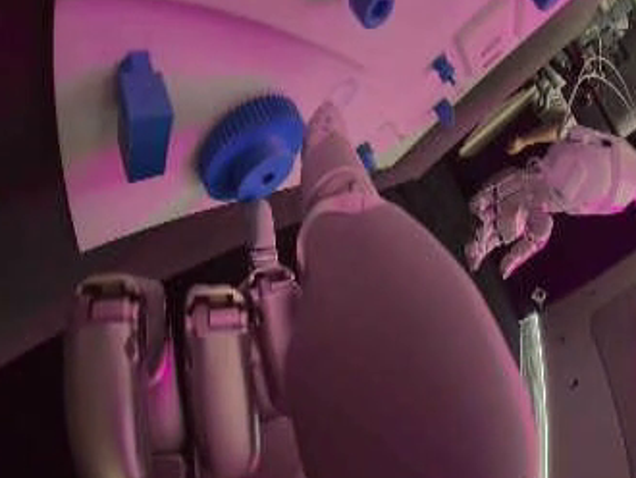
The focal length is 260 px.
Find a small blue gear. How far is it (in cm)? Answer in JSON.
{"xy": [251, 153], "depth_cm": 11.6}
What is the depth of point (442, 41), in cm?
15.7
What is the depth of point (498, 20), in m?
0.149
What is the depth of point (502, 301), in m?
2.002
